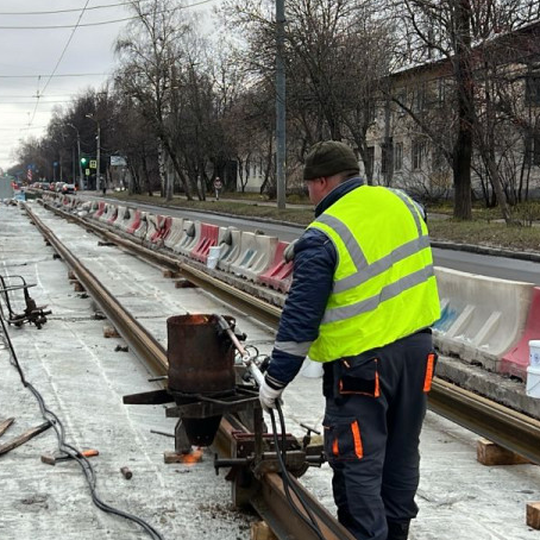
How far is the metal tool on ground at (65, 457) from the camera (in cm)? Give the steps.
Edge pixels: (41, 460), (99, 453)
Physical size ~ 37.7 cm
Size in pixels = sqrt((99 - 41)**2 + (460 - 453)**2) = 58 px
Focal length ~ 990 px
Distance from the camera = focal length * physical size / size in pixels = 990 * 37.7 / 58 = 643.5 cm
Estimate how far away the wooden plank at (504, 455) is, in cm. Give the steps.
Edge pixels: (477, 441), (530, 463)
Physical size ~ 35.8 cm
Size in pixels = sqrt((530 - 477)**2 + (463 - 441)**2) = 57 px
Distance from the camera = focal length * physical size / size in pixels = 990 * 35.8 / 57 = 621.8 cm
